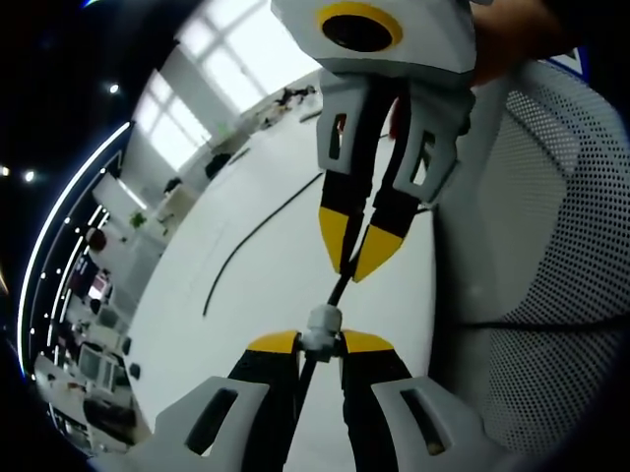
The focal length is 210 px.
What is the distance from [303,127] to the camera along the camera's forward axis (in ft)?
2.882

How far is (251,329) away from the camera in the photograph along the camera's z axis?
311 millimetres

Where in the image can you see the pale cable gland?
(321, 324)

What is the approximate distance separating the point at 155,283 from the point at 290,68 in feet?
7.669

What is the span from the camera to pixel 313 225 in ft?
1.296

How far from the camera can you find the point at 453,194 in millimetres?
268

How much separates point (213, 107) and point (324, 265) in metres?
2.974

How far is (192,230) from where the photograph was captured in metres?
0.801

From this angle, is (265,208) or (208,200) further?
(208,200)

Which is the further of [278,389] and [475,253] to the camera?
[475,253]

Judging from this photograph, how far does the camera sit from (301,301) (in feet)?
0.988

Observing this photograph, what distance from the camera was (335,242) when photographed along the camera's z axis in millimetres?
128

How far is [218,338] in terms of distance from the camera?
334 millimetres

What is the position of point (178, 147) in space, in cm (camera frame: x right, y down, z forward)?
(-242.9, -155.7, 277.1)

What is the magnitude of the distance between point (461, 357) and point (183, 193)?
3598 mm

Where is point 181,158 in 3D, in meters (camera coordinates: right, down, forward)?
(-2.465, -1.420, 2.962)

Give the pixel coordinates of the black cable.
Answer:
[337,289]

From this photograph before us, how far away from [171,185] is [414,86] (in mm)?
3648

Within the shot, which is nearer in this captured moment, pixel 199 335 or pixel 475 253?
pixel 475 253
